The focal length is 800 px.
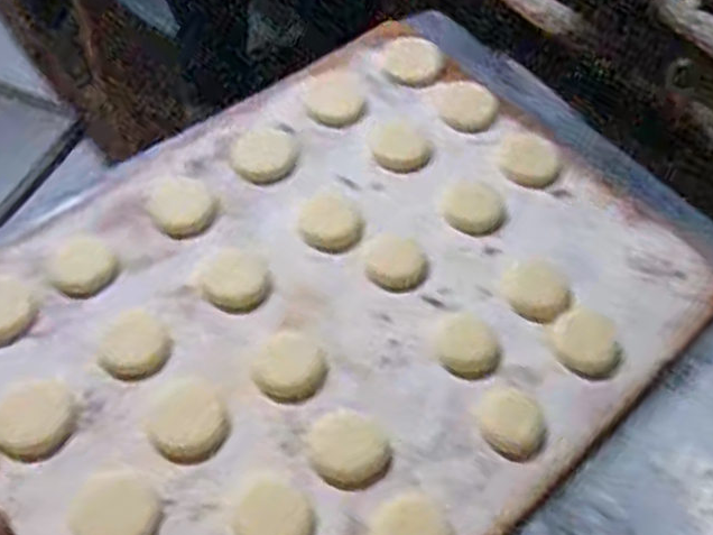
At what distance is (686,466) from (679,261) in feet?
0.584

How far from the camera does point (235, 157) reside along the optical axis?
68.4cm

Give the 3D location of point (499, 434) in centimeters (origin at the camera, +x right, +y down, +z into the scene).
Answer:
(10.0, 11.7, 56.1)

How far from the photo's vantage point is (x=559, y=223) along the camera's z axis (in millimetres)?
668

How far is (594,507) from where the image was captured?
0.539 meters

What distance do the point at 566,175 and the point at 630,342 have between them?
6.56 inches

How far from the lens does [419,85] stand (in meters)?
0.748

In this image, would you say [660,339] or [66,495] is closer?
[66,495]

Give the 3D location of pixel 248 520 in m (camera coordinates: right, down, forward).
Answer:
(-0.069, 0.161, 0.521)

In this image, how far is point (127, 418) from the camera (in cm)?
56.3

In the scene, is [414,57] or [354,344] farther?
[414,57]

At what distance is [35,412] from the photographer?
1.830ft

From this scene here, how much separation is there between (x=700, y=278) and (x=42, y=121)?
2.031ft

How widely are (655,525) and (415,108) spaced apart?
40.1 cm

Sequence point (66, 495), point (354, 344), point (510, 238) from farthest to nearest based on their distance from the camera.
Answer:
point (510, 238) > point (354, 344) > point (66, 495)

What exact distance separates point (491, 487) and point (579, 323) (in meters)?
0.150

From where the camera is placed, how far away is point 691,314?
626mm

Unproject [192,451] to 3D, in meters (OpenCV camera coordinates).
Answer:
(-0.110, 0.123, 0.549)

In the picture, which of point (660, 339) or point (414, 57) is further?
point (414, 57)

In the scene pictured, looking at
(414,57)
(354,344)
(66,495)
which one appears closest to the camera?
(66,495)

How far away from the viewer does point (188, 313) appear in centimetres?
60.5

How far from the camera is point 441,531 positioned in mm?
524

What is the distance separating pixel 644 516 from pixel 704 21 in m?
1.378
